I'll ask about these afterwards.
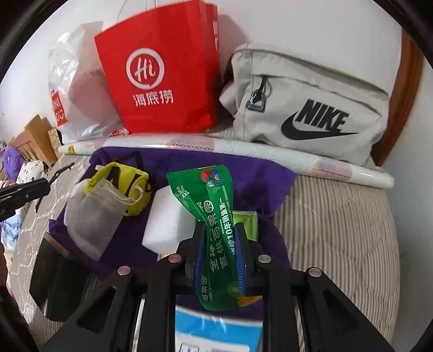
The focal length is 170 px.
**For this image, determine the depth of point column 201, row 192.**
12.9 centimetres

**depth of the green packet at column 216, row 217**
11.9 centimetres

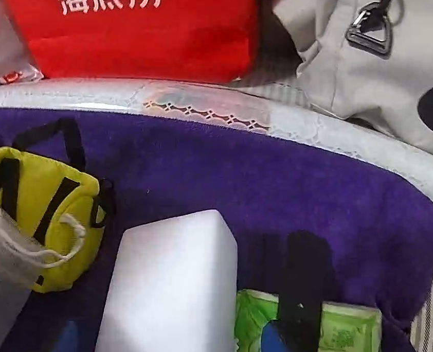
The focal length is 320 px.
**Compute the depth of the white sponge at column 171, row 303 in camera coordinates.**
10.8 centimetres

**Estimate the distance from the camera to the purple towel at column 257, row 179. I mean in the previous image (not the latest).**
21.9 centimetres

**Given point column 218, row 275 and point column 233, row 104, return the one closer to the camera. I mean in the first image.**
point column 218, row 275

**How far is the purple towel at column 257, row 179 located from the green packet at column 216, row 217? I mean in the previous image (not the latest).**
11.6 centimetres

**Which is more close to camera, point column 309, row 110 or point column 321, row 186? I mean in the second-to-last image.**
point column 309, row 110

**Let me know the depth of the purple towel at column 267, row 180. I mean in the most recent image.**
18.2 centimetres

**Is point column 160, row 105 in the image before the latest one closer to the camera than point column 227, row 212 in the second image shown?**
no

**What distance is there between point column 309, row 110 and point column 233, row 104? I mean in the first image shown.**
13.6 centimetres

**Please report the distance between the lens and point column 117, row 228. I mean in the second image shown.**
18.0 centimetres

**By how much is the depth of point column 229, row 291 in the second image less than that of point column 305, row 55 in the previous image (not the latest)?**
6.4 centimetres

